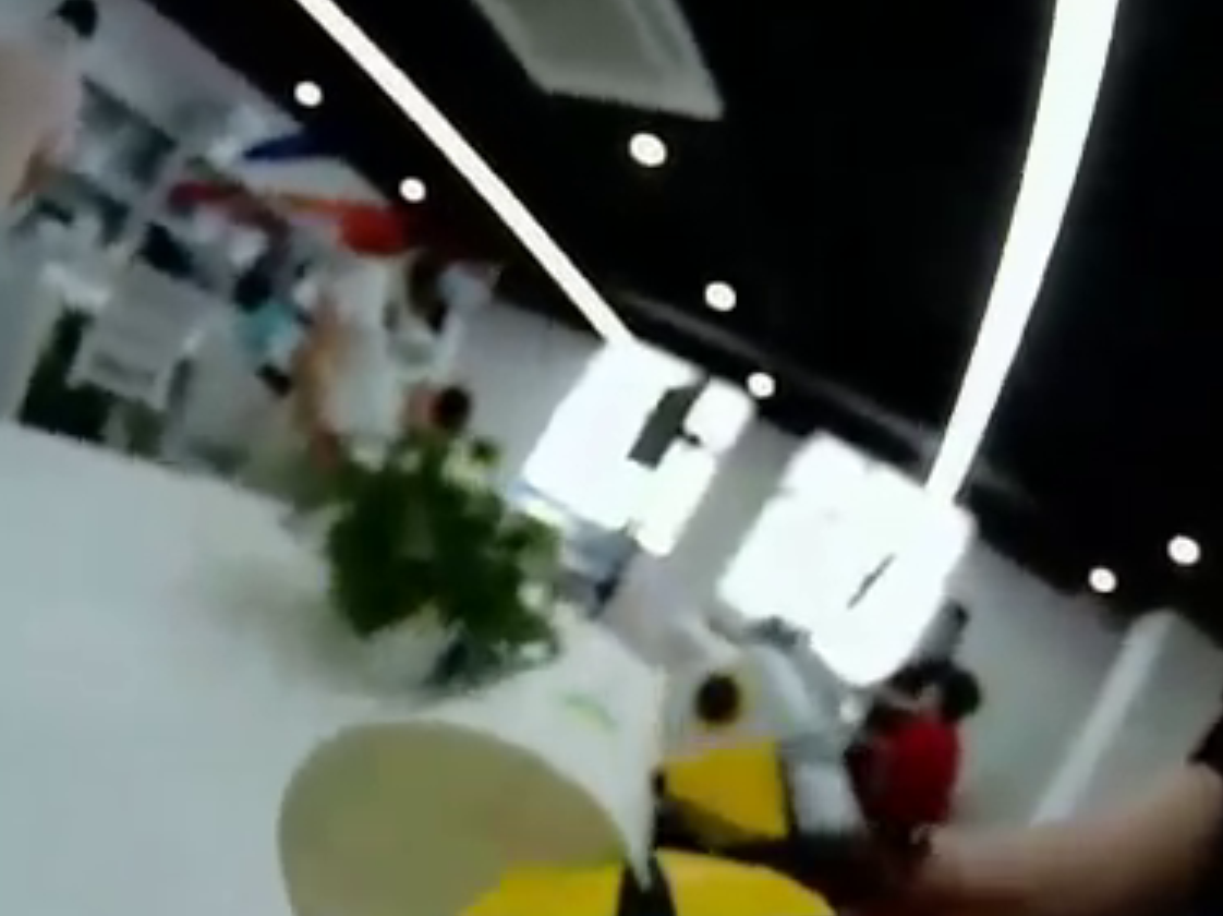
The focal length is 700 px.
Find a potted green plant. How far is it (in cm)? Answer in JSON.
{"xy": [439, 564], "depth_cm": 81.3}
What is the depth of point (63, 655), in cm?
46.3
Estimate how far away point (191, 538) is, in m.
0.89
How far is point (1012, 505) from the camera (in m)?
4.69
